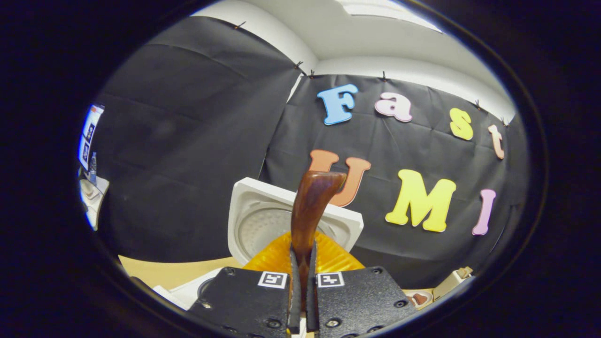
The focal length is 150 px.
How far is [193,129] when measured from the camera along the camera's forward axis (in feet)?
2.31

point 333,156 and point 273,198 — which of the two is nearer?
point 273,198

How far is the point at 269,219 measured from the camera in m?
0.24

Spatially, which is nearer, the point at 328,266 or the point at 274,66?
the point at 328,266

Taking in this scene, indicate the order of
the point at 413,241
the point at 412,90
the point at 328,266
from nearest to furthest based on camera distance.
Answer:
the point at 328,266
the point at 413,241
the point at 412,90

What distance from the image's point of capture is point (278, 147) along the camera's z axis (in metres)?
0.94

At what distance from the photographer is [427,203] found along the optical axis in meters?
0.53

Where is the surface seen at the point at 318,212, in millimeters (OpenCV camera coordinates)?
(11, 30, 93)

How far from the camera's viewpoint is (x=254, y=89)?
794 millimetres

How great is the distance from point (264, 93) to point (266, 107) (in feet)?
0.39

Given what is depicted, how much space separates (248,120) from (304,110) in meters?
0.40

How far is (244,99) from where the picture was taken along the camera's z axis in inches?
30.07

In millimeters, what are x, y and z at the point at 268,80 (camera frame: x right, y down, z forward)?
(-237, -728, 856)

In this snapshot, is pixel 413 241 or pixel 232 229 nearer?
pixel 232 229

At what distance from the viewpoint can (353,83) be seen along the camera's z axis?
87.9cm

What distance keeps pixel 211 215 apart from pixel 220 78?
978mm

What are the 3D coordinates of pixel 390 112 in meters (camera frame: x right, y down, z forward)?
(0.536, -0.404, 0.730)

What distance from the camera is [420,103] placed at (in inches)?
25.42

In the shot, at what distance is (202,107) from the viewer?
2.275 feet

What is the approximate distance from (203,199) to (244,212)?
25.35 inches

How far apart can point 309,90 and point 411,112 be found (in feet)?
2.52

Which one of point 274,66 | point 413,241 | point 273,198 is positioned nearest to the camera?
point 273,198

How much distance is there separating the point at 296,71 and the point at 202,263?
1553mm
